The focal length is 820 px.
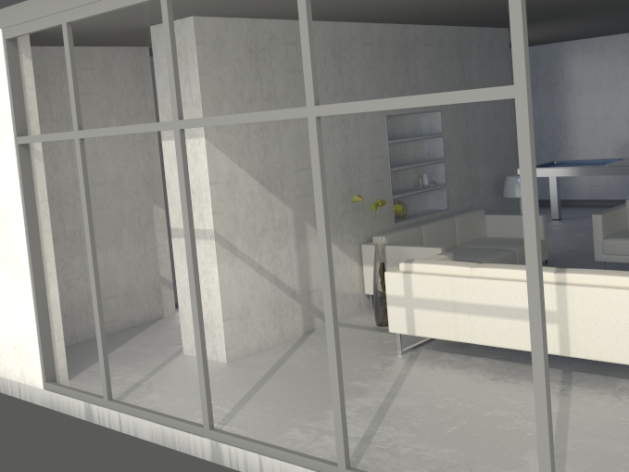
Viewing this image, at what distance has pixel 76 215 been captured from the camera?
687 cm

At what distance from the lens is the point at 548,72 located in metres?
12.7

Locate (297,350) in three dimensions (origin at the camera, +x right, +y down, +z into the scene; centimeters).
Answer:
(-13, 85, 621)

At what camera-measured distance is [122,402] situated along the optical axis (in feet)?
16.9

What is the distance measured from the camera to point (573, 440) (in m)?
4.25

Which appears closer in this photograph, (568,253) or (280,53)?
(280,53)

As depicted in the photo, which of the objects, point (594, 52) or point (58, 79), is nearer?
point (58, 79)

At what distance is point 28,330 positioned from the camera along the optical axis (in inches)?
226

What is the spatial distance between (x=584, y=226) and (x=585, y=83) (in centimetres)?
265

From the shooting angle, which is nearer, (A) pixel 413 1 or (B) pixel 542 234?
(A) pixel 413 1

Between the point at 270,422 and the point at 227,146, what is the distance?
212 cm

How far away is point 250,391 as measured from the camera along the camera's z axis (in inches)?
210

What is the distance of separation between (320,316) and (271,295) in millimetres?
627

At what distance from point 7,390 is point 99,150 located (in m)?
2.16

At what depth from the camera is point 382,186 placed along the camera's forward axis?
741 centimetres

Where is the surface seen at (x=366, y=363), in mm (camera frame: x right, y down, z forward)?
(354, 874, 5763)

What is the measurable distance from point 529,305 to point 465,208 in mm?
5392

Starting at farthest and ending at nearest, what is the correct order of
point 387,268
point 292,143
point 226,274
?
point 387,268 → point 292,143 → point 226,274

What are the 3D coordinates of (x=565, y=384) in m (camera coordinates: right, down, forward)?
(1.49, 0.88, 5.05)

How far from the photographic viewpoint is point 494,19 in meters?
8.03

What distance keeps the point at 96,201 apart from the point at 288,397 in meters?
2.84

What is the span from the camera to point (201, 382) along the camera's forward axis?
457cm

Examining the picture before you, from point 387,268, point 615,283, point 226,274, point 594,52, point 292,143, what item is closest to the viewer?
point 615,283
